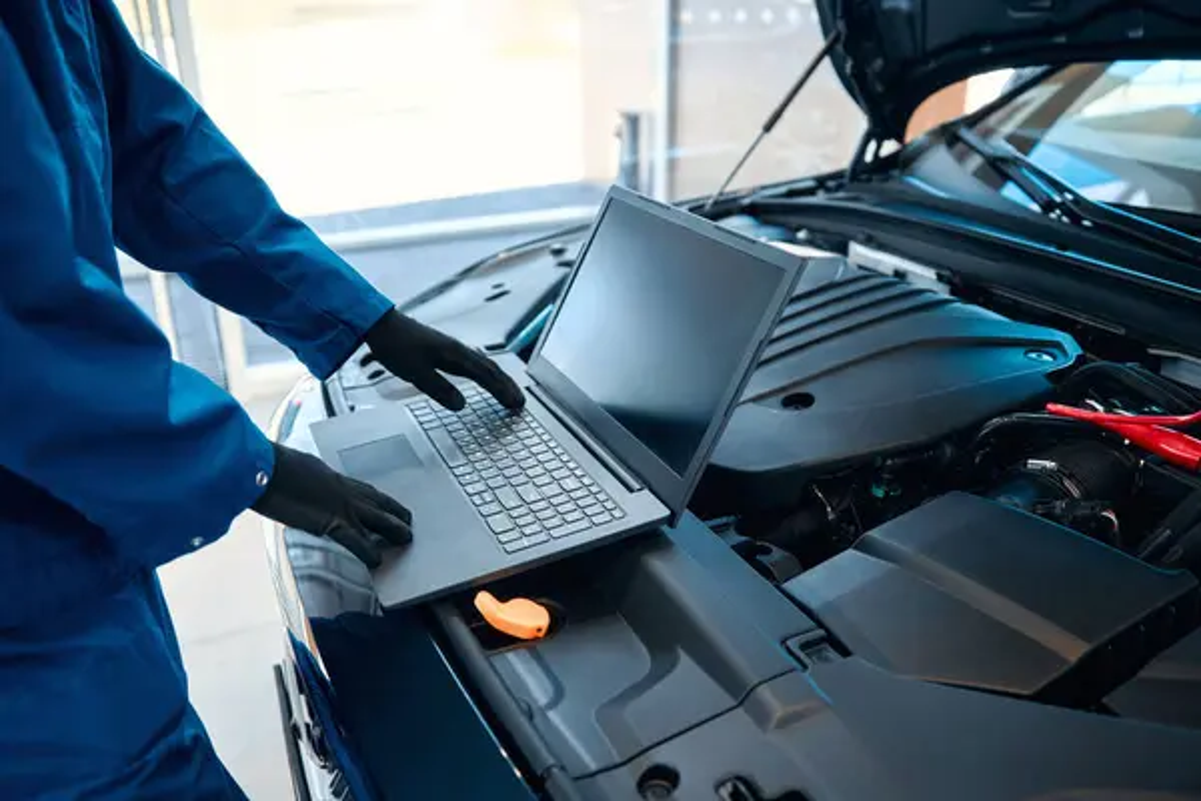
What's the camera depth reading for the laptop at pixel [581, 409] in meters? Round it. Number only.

1.4

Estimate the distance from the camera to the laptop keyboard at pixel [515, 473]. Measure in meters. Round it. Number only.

1.3

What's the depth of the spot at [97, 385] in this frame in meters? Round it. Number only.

1.0

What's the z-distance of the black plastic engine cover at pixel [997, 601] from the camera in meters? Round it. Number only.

1.1

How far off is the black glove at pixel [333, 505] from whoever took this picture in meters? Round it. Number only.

1.2

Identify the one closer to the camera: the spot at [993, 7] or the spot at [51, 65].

spot at [51, 65]

